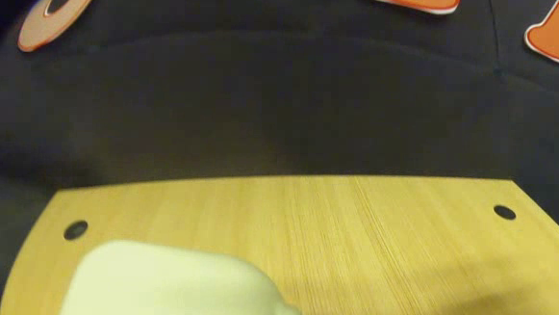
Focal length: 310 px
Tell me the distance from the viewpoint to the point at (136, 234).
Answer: About 55.5cm.
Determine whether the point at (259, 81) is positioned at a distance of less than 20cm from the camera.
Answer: No.
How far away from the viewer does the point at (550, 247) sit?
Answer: About 47.2cm.
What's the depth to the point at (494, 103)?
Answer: About 52.0cm.
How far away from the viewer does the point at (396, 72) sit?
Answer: About 49.2cm.
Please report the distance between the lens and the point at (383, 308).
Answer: About 38.9cm.
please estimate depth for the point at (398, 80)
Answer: About 50.3cm.
